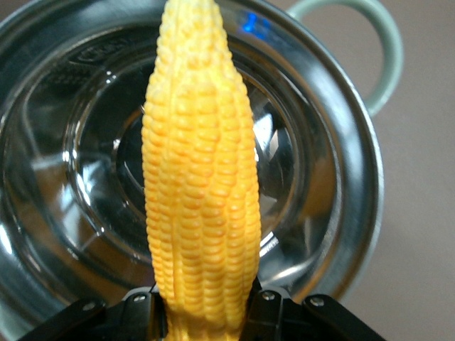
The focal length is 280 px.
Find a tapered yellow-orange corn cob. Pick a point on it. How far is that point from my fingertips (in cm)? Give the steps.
Where the fingertips would meet: pixel (211, 271), depth ≈ 16.4 cm
Tapered yellow-orange corn cob: pixel (200, 177), depth ≈ 9.5 cm
Forward = object depth − fingertip depth = 9.5 − 16.4 = -6.9 cm
Right of the fingertips ≈ 0.1 cm
Down from the fingertips ≈ -5.8 cm
Total distance = √(forward² + right² + down²) = √((-6.9)² + 0.1² + (-5.8)²) = 9.0 cm
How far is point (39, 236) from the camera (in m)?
0.190
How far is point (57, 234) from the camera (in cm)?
20.4
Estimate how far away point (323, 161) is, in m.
0.173
